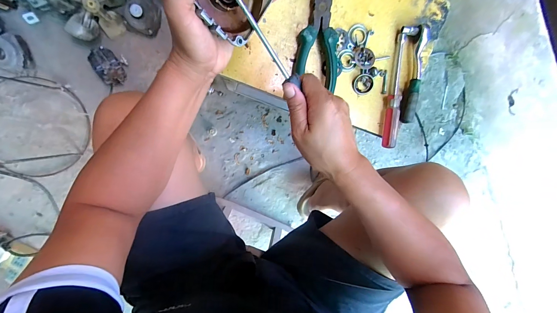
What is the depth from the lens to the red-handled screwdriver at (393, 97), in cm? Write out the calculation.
Edges: (402, 33), (388, 148)
Physical size parallel to the image plane ~ 18.8 cm
Apparent size = sqrt((402 - 388)**2 + (148 - 33)**2) = 116 px
Focal length ~ 250 px
Distance from the camera = focal length * physical size / apparent size = 250 * 18.8 / 116 = 40.5 cm
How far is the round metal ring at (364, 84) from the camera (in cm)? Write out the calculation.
Edges: (352, 84), (373, 84)
Physical size parallel to the image plane ~ 3.5 cm
Apparent size = 373 - 352 = 21 px
Distance from the camera = focal length * physical size / apparent size = 250 * 3.5 / 21 = 41.7 cm
